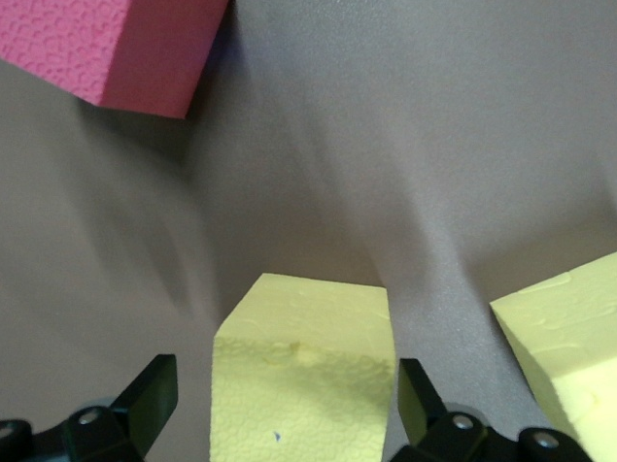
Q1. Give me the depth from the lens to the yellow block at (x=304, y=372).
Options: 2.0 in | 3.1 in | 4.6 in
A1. 4.6 in

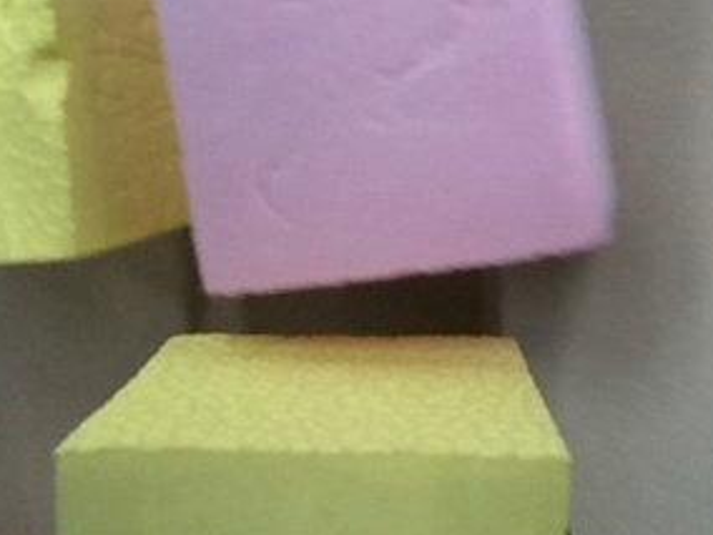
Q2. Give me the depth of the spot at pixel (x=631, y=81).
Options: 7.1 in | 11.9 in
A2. 7.1 in

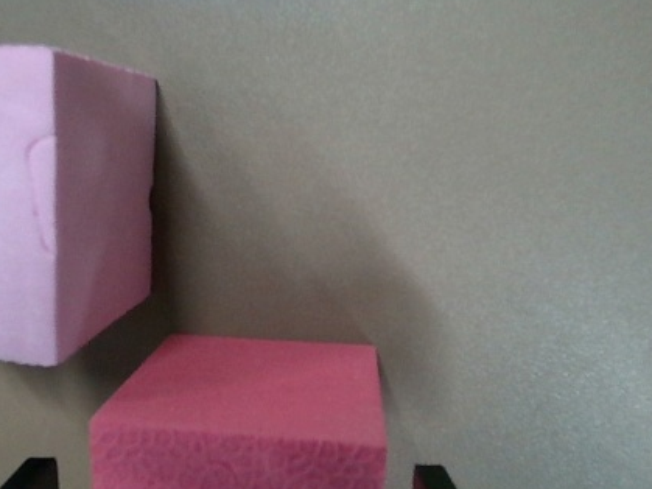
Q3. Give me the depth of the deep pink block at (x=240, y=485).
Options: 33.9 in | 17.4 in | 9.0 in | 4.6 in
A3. 4.6 in

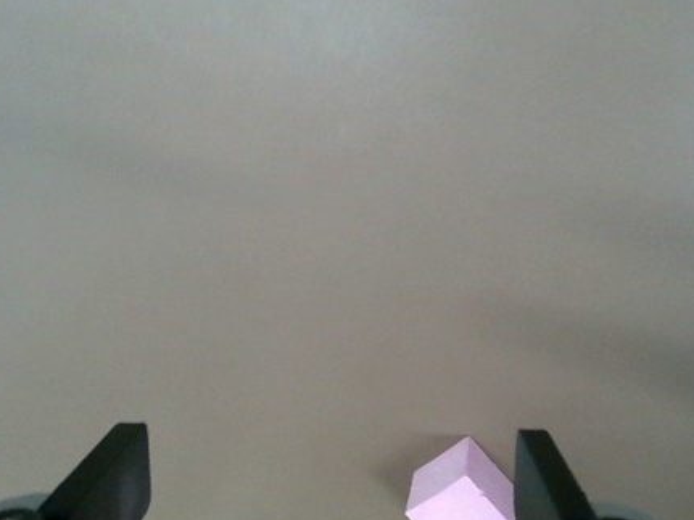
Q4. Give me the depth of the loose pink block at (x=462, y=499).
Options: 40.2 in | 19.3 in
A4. 19.3 in

